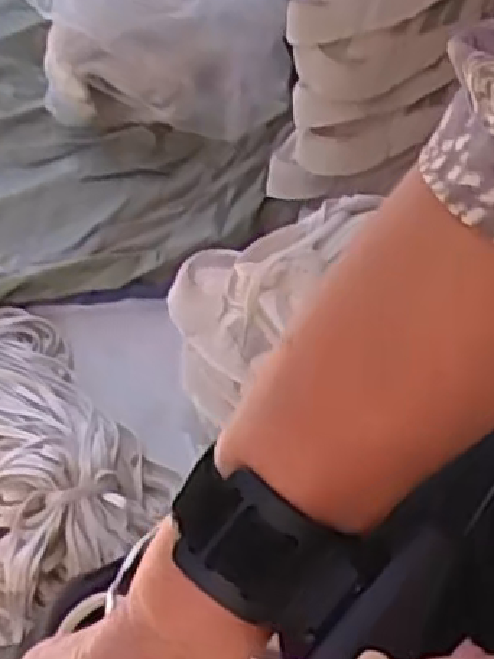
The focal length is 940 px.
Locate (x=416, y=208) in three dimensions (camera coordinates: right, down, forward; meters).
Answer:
(0.049, -0.035, 0.267)

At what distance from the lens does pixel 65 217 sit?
1076 millimetres

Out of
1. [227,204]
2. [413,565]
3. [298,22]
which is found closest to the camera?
[413,565]

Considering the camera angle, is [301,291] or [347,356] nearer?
[347,356]

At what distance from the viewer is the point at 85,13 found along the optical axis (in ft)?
3.516

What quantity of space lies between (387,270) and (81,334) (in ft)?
2.411

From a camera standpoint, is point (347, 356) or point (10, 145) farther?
point (10, 145)

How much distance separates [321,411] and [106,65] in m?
0.874

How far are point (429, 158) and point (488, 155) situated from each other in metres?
0.026

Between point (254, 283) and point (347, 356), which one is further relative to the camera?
point (254, 283)

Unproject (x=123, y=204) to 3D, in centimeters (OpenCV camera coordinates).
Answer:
(-13.8, -14.1, 106.5)

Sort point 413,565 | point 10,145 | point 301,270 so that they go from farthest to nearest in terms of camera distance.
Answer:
point 10,145, point 301,270, point 413,565

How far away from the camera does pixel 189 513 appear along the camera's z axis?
285mm

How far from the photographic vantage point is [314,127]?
34.20 inches

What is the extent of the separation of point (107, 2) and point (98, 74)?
0.079 meters

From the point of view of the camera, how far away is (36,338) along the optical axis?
97.9 centimetres

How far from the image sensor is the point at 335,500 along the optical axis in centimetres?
28.0

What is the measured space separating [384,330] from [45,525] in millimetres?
564

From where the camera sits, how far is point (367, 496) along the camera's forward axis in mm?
282

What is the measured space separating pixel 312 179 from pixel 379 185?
6.3 centimetres

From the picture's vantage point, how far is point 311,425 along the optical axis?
0.907 ft

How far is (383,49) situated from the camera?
2.658 feet

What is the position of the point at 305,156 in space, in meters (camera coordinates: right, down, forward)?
(0.055, -0.161, 0.870)
